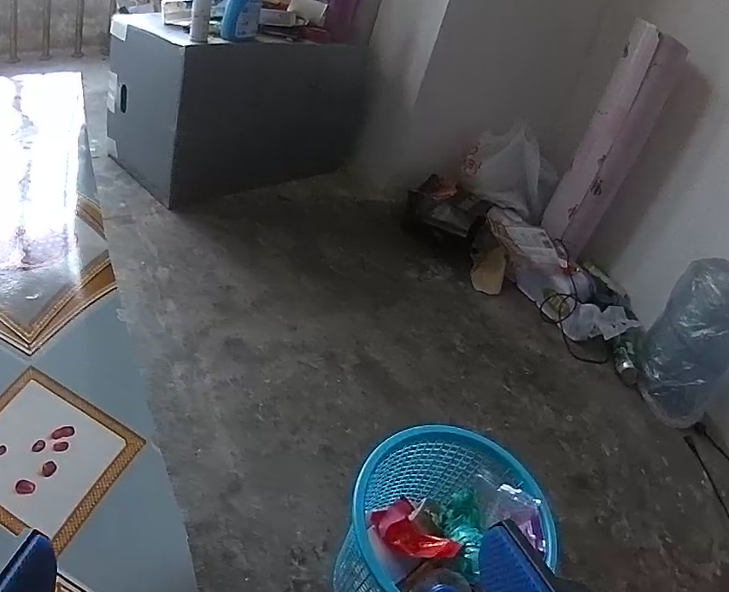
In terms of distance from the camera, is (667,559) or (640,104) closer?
(667,559)

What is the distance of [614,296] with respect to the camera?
142.4cm

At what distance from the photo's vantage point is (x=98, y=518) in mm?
167

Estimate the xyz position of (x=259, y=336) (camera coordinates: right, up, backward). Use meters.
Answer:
(-0.192, -0.073, -0.953)

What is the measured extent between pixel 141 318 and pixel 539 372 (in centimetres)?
84.2

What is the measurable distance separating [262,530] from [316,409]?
0.798 ft

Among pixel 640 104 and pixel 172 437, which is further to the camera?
pixel 640 104

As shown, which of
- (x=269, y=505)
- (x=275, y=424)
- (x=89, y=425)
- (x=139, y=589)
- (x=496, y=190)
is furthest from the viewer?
(x=496, y=190)

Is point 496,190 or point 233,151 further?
point 496,190

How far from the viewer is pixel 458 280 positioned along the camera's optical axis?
1.301m

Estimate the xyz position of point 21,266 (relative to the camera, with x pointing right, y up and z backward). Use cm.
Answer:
(-19.1, 2.4, -25.4)

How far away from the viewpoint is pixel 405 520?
0.566 metres

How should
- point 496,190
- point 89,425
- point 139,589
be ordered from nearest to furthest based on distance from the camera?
point 139,589, point 89,425, point 496,190

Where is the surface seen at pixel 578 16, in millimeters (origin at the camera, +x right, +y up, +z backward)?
(691, 879, -1379)

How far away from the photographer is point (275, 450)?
2.550 ft

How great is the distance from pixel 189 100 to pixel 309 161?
46.8cm

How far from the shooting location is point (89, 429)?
0.194 m

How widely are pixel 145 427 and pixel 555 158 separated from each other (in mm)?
1635

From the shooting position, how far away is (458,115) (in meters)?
1.436

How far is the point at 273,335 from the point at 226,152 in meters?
0.507

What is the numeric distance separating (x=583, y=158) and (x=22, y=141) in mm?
1398

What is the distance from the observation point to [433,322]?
1144mm

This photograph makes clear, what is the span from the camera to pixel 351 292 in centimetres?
113.4
